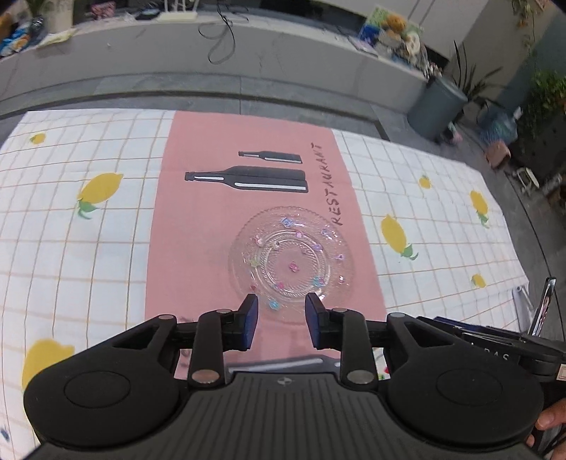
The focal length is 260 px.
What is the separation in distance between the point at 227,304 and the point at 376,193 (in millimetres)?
287

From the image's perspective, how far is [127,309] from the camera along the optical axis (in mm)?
230

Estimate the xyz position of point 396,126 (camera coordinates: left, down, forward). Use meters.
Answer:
(-0.647, -0.635, 1.337)

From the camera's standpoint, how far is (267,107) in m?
1.087

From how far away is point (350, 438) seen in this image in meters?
0.039

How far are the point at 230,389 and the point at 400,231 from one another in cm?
38.1

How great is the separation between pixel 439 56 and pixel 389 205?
1727 millimetres

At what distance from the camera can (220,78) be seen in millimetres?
1133

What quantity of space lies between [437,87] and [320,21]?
2.521 ft

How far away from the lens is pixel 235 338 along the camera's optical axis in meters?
0.095

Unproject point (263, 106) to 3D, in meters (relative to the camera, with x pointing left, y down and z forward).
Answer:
(0.090, -0.584, 1.085)

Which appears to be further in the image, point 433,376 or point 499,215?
point 499,215

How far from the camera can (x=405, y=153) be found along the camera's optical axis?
0.500m

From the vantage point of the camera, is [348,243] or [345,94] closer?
[348,243]

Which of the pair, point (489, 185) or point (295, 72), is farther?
point (489, 185)

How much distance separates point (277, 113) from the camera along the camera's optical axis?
3.550 feet

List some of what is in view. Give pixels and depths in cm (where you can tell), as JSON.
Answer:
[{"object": "lemon-check cloth", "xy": [71, 247], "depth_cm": 23.6}, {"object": "pink placemat", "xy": [198, 226], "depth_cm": 29.6}, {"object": "glass plate", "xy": [290, 264]}]

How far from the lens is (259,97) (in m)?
1.114
